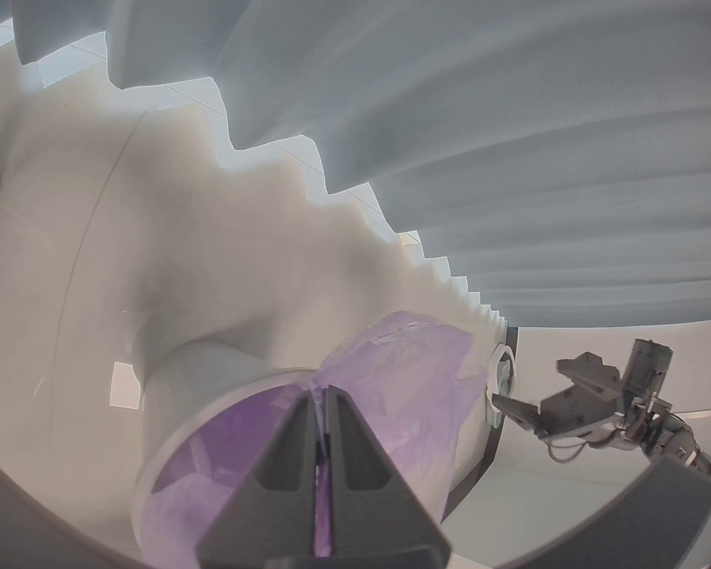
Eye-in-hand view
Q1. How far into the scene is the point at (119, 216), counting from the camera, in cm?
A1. 23.1 centimeters, roughly.

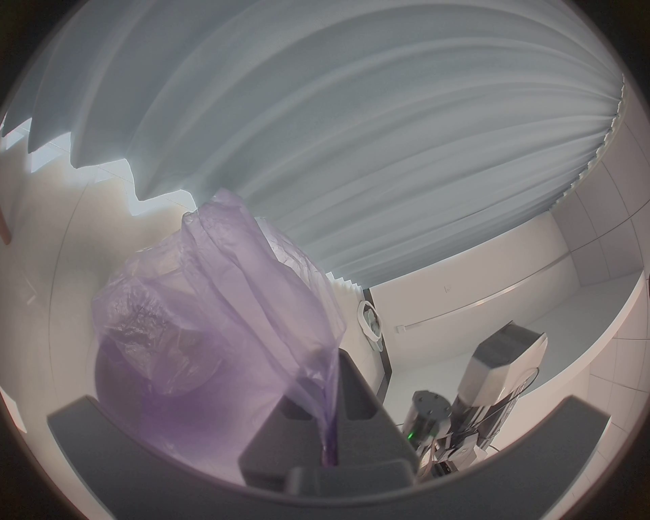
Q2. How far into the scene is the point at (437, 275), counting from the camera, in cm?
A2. 174.6 centimeters, roughly.

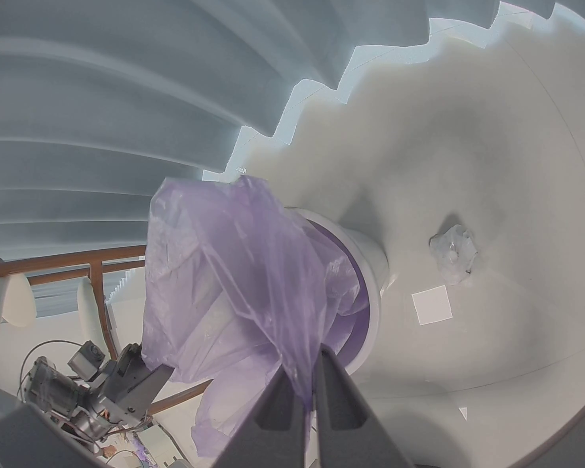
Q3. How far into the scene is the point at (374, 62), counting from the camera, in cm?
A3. 39.0 centimeters, roughly.

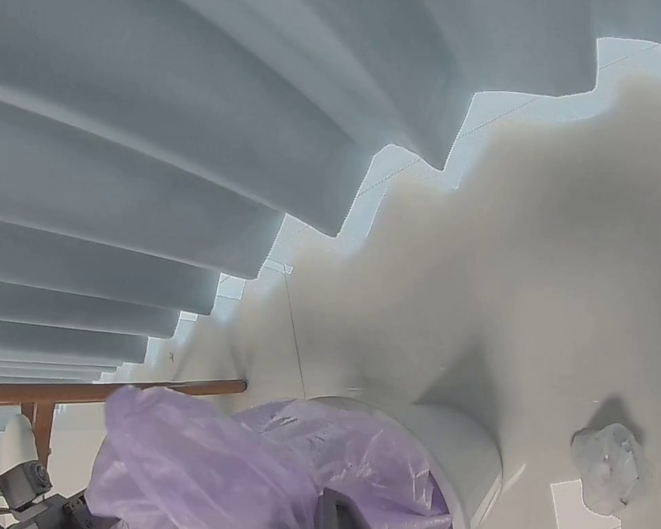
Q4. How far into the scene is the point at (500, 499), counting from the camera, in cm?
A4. 36.1 centimeters, roughly.

